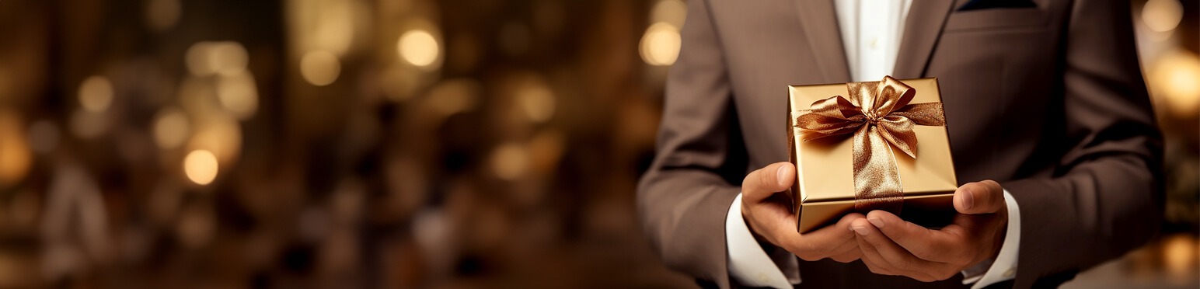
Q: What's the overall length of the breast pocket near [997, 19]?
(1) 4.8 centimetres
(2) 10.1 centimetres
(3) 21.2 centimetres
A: (2) 10.1 centimetres
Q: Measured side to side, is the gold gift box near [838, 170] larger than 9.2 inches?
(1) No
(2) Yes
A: (1) No
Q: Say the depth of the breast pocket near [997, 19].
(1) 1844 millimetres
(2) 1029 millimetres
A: (2) 1029 millimetres
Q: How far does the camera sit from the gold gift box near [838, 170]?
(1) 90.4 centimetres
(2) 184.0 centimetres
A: (1) 90.4 centimetres
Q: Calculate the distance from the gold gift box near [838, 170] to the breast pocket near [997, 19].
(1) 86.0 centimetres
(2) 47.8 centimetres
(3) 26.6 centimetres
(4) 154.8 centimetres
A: (3) 26.6 centimetres
